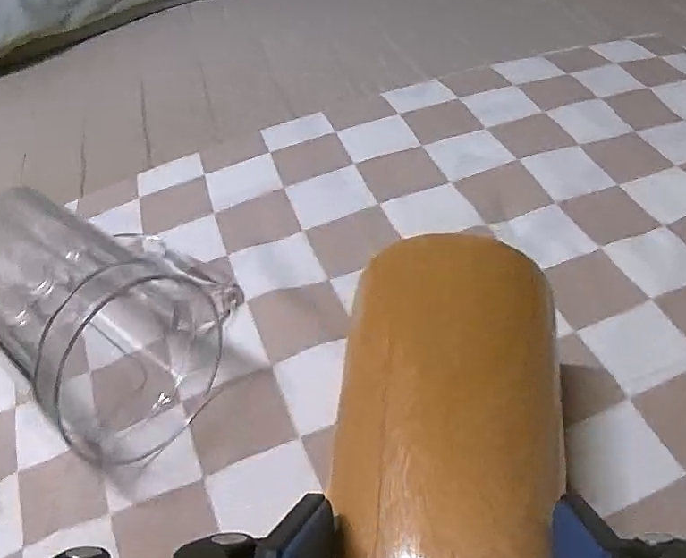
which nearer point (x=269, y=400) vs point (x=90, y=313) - point (x=90, y=313)
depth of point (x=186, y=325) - 30.0 cm
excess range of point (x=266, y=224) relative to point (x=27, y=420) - 6.6 cm
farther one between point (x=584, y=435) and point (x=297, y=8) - point (x=297, y=8)
